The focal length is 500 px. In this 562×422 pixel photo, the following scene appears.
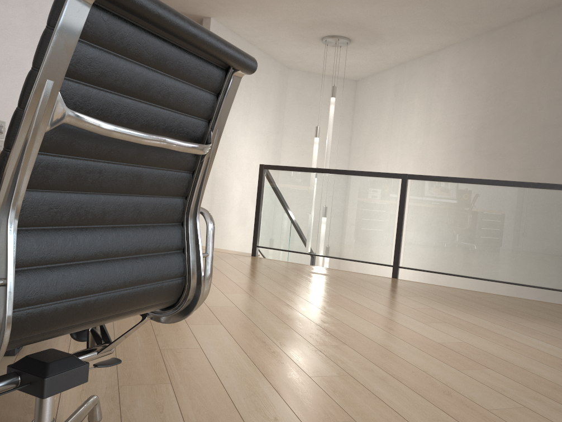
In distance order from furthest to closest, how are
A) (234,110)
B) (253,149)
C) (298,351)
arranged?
(253,149) > (234,110) > (298,351)

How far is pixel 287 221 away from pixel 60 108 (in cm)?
455

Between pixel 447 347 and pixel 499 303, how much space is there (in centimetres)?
165

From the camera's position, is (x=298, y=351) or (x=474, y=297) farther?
(x=474, y=297)

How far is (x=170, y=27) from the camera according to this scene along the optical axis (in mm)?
784

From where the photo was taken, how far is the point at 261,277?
13.5 feet

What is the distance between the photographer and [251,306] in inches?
121

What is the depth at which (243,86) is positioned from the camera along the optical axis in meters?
6.68

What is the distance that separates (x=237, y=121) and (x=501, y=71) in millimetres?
3240

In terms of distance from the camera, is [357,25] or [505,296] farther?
[357,25]

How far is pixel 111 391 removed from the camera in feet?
5.44

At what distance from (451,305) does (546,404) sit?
179cm

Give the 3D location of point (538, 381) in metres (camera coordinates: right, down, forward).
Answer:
(1.12, 0.74, 2.15)

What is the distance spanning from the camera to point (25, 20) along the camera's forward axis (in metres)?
2.58

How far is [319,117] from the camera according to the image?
8136 millimetres

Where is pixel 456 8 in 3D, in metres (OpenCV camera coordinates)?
(1.74, -2.01, 4.94)

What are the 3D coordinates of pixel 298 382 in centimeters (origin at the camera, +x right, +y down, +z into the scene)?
(6, 65, 189)

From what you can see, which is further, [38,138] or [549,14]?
[549,14]

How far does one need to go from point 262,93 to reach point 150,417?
6.14 metres

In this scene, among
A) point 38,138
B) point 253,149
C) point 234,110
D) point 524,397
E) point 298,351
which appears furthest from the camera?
point 253,149

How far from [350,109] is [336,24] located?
2712 millimetres

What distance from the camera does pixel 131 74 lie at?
0.81 m

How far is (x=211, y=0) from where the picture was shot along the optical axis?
533 cm
